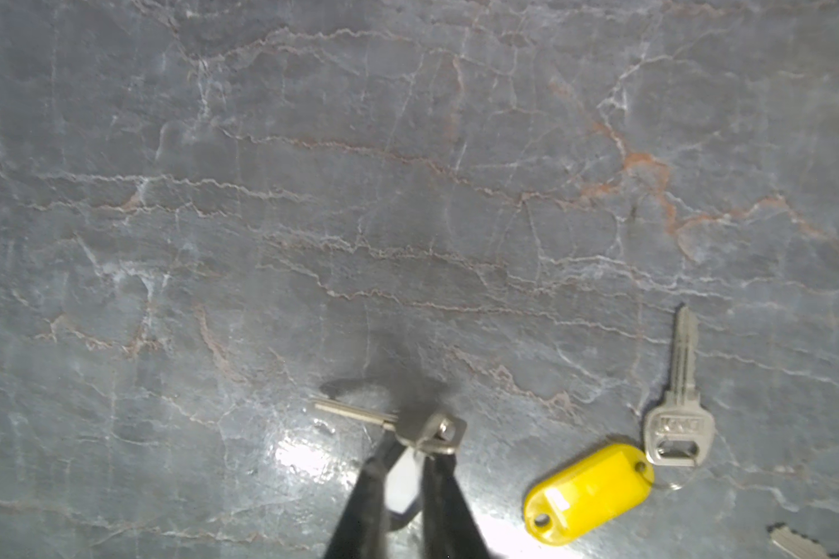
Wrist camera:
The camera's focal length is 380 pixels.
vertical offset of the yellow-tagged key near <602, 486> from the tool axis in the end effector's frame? Move 39 millimeters down.
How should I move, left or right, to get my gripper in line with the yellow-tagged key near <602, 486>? Pretty sure it's right.
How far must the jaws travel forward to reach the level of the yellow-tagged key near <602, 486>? 22 millimeters in the pointing direction.
